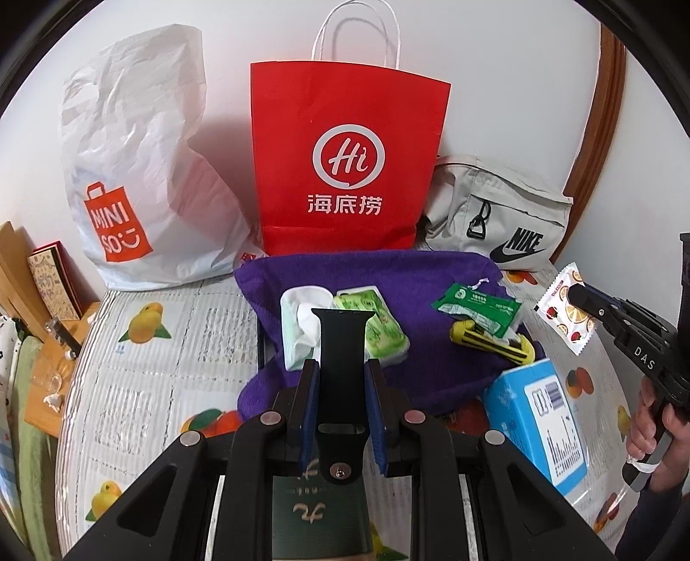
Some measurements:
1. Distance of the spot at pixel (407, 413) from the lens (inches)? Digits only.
3.2
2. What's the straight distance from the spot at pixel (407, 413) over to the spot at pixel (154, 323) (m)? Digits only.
0.327
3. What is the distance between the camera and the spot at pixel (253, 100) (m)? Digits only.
0.216
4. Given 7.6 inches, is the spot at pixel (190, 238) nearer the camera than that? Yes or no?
No.
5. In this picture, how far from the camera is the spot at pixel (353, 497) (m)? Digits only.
0.142
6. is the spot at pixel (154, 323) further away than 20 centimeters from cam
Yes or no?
Yes.
